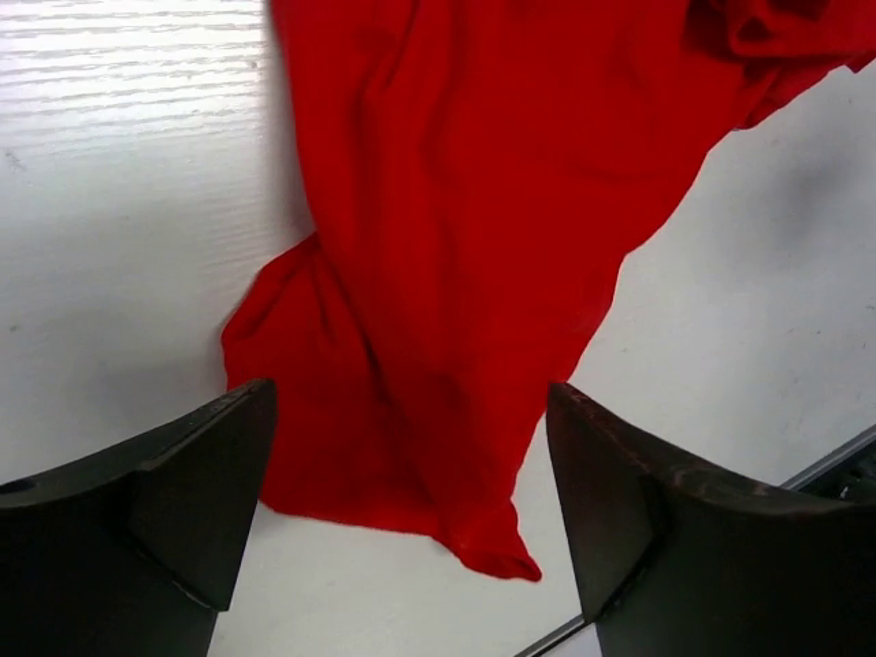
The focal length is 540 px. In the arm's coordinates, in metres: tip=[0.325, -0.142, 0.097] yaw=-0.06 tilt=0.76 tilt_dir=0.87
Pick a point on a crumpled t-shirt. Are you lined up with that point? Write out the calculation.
Crumpled t-shirt: at (452, 275)
Spot straight below the gripper: (330, 334)
Gap right in the picture ≈ 0.041 m
Gap up in the picture ≈ 0.022 m
Picture right, in the arm's axes = (cos(yaw), sin(yaw)) = (cos(-0.06), sin(-0.06)) = (0.998, -0.060)
Picture up, in the arm's axes = (-sin(yaw), cos(yaw)) = (0.060, 0.998)
Move = gap right × picture right + gap up × picture up = 0.041 × (0.998, -0.060) + 0.022 × (0.060, 0.998) = (0.042, 0.019) m
New position = tip + move = (0.325, -0.142) + (0.042, 0.019) = (0.367, -0.123) m
Distance to move = √(0.042² + 0.019²) = 0.046 m
Lined up (within 0.02 m)? 0.046 ≥ 0.02, so no
